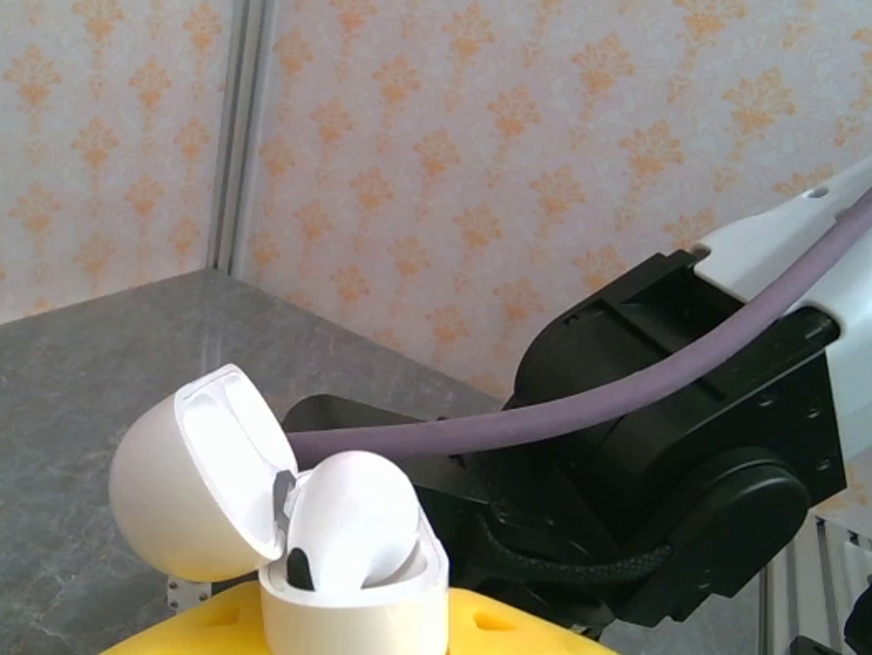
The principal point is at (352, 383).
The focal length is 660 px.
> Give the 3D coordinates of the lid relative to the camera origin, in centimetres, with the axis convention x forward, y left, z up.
[7.6, 1.8, -0.9]
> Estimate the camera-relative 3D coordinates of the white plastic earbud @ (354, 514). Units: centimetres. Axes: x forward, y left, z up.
[7.4, 0.0, -1.5]
